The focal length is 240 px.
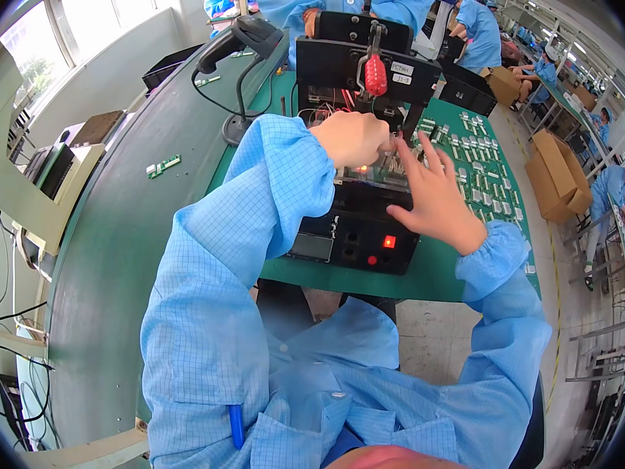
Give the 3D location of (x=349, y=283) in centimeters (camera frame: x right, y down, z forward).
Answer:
(6.4, 8.4, 40.3)

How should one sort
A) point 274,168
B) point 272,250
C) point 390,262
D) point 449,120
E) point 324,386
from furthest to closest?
point 449,120
point 390,262
point 324,386
point 272,250
point 274,168

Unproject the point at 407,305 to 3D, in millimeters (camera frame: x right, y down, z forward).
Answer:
(493, 369, 1140)

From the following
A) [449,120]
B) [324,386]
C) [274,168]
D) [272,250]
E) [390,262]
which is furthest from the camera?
[449,120]

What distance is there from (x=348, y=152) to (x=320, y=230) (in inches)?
6.60

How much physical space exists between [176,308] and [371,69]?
0.294 meters

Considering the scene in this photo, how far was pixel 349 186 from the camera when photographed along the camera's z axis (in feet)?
1.210

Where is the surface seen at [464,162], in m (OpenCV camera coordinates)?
(0.410, -0.193, 0.536)

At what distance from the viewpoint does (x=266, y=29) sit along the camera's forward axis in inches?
11.34

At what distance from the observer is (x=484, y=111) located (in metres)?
1.248

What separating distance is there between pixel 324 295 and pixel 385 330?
576 mm

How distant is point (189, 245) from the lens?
0.200 metres

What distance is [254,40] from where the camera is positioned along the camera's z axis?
28.8 cm

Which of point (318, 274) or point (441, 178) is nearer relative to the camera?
point (441, 178)

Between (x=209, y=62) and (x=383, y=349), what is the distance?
741 mm

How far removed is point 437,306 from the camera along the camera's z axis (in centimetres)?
113.0

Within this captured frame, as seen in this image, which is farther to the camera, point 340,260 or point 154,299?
point 340,260

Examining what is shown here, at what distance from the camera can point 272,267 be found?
1.350 feet

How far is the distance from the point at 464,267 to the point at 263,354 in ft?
0.852

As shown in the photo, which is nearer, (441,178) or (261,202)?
(261,202)

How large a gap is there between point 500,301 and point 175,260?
0.389 m

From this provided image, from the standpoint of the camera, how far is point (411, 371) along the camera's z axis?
969 millimetres

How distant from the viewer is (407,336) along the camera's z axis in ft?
3.478
